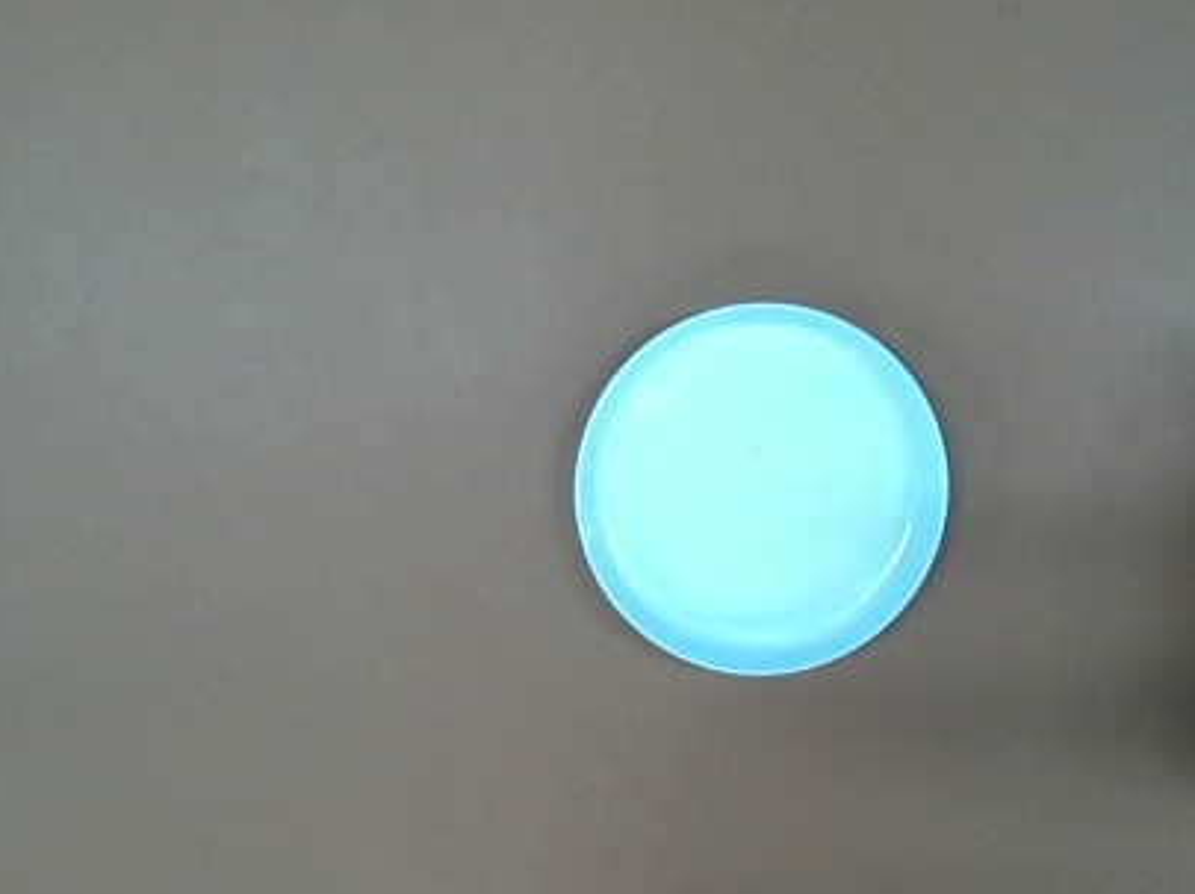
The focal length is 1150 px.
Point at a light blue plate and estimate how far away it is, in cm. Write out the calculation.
Pixel: (765, 476)
Endpoints: (576, 489), (948, 489)
Size in the image = 948 - 576 = 372 px
True size ≈ 18.7 cm
Distance = focal length · true size / size in the image = 1150 · 18.7 / 372 = 57.8 cm
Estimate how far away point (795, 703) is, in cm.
61.0
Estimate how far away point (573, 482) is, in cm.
59.5
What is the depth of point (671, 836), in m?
0.625
